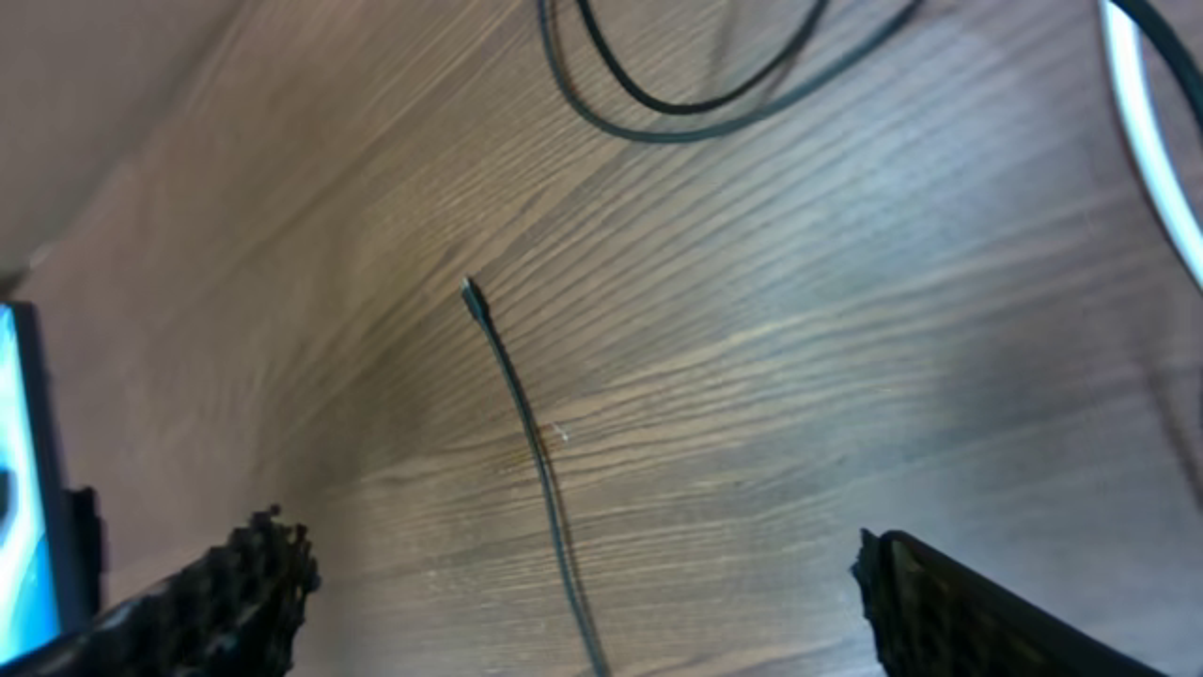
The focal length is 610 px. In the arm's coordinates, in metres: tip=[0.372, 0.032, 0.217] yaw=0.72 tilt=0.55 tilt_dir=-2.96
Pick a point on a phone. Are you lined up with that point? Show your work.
Phone: pixel (34, 533)
Where the gripper would land: (821, 343)
Error right in the picture ≈ -0.200 m
Error up in the picture ≈ -0.043 m
Picture right, in the arm's axes = (cos(yaw), sin(yaw)) = (cos(0.72), sin(0.72)) = (0.752, 0.659)
Picture up, in the arm's axes = (-sin(yaw), cos(yaw)) = (-0.659, 0.752)
Move = error right * picture right + error up * picture up = -0.200 * (0.752, 0.659) + (-0.043) * (-0.659, 0.752) = (-0.122, -0.164) m
Goal = tip + move = (0.372, 0.032) + (-0.122, -0.164) = (0.250, -0.132) m
Distance to move = sqrt((-0.122)^2 + (-0.164)^2) = 0.204 m
Lined up (within 0.02 m)? 0.204 >= 0.02, so no
